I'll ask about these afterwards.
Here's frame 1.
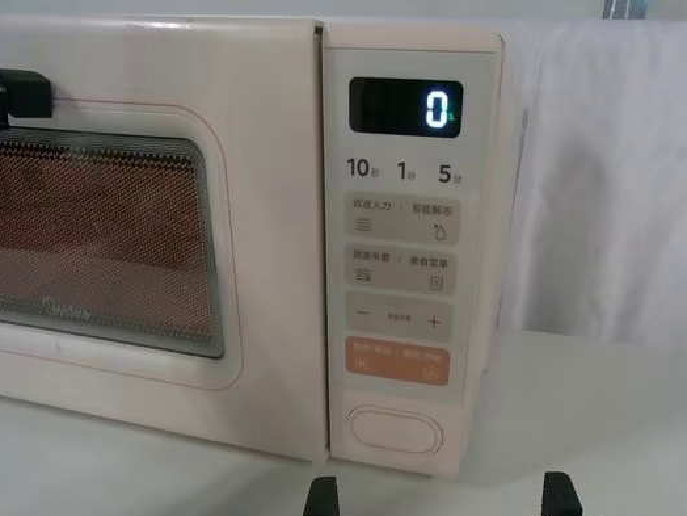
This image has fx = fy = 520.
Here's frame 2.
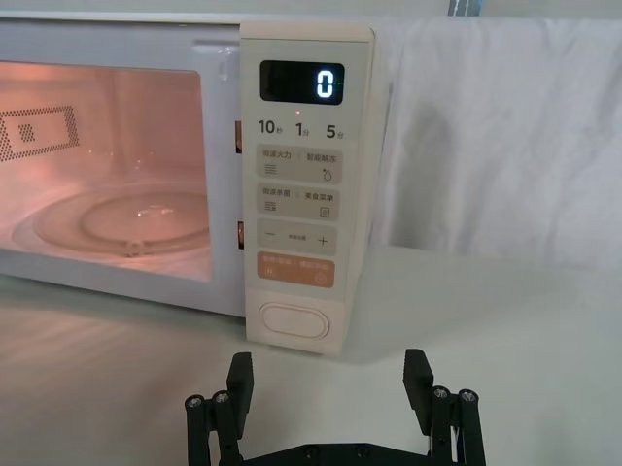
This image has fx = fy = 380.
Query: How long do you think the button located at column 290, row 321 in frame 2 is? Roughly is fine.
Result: ~6 centimetres.
